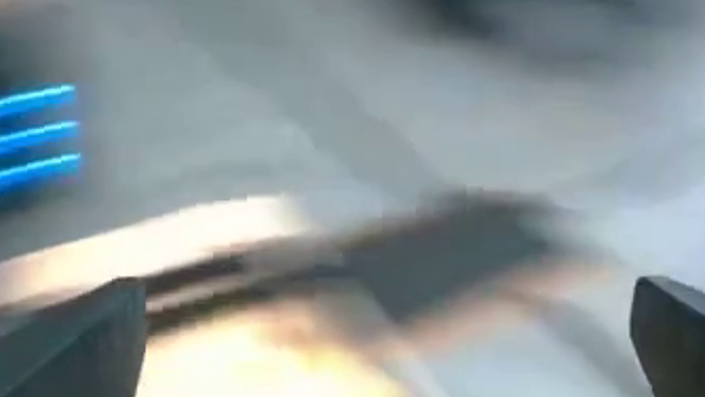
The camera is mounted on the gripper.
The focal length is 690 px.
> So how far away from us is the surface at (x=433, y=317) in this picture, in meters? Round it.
Roughly 2.03 m from the viewpoint.
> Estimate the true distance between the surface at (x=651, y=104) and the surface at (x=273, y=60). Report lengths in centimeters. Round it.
Around 182 cm.
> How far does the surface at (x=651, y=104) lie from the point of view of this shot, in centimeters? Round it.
331 cm, roughly.
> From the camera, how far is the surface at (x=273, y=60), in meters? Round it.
Maybe 3.24 m.
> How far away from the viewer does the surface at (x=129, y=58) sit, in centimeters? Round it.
Roughly 310 cm from the viewpoint.
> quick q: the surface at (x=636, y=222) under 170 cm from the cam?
No
